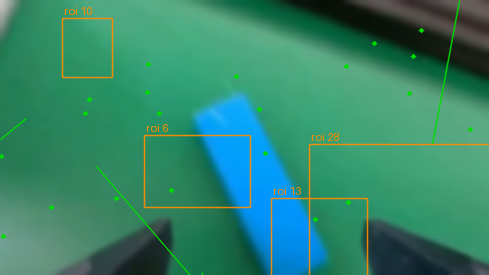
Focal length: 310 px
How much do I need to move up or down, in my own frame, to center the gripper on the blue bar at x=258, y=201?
Shift 0.8 centimetres up to line up.
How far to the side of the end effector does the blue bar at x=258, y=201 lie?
Just about 0.4 centimetres left.
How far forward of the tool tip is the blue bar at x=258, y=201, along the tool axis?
About 0.9 centimetres, forward only.
